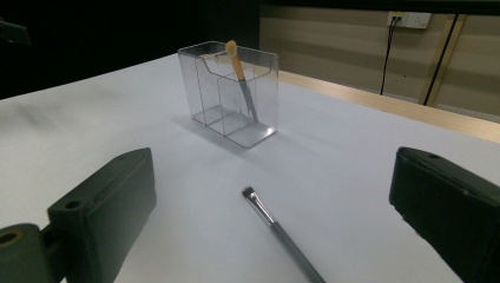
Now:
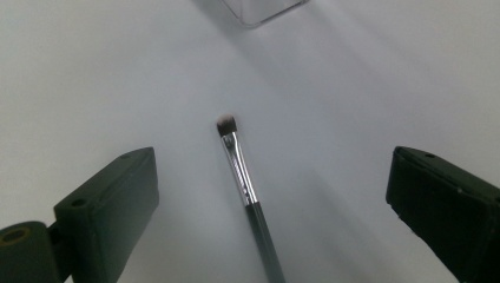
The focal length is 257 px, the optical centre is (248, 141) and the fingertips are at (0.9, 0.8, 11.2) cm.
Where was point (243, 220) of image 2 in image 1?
[270, 236]
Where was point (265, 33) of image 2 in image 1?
[257, 150]
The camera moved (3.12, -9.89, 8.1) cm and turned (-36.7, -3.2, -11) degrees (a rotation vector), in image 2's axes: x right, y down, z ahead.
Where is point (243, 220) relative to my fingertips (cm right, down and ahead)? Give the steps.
Same point in image 1: (270, 236)
Lens distortion: small
Without the rotation = (270, 236) rotated by (36.7, 3.2, 11) degrees = (282, 70)
Shift in y = 70 - 220 = -150 px
Pixels from centre = 70 - 141 = -71 px
Depth = (focal length × move down - pixels from centre × move ahead) / shift = (257 × (-9.89) - (-71) × 8.1) / (-150) = (-2541.73 - (-575.1)) / (-150) = -1966.63 / (-150) = 13.1 cm
Right of the camera = (x - centre x) × depth / focal length = (243 - 248) × 13.1 / 257 = -0.3 cm
Down from the camera = (y - centre y) × depth / focal length = (220 - 141) × 13.1 / 257 = 4.0 cm
From the fingertips = (right, down, depth) - fingertips = (-0.3, 4.0, 13.1) - (0.9, 0.8, 11.2) = (-1.2, 3.2, 1.9) cm
Is that point where the fingertips would close? no
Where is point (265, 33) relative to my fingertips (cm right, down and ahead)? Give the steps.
Same point in image 1: (257, 150)
Lens distortion: small
Without the rotation = (257, 150) rotated by (36.7, 3.2, 11) degrees = (292, -32)
Shift in y = -32 - 33 = -65 px
Pixels from centre = -32 - 141 = -173 px
Depth = (focal length × move down - pixels from centre × move ahead) / shift = (257 × (-9.89) - (-173) × 8.1) / (-65) = (-2541.73 - (-1401.3)) / (-65) = -1140.43 / (-65) = 17.5 cm
Right of the camera = (x - centre x) × depth / focal length = (265 - 248) × 17.5 / 257 = 1.2 cm
Down from the camera = (y - centre y) × depth / focal length = (33 - 141) × 17.5 / 257 = -7.4 cm
From the fingertips = (right, down, depth) - fingertips = (1.2, -7.4, 17.5) - (0.9, 0.8, 11.2) = (0.3, -8.2, 6.3) cm
Is that point where the fingertips would close? no
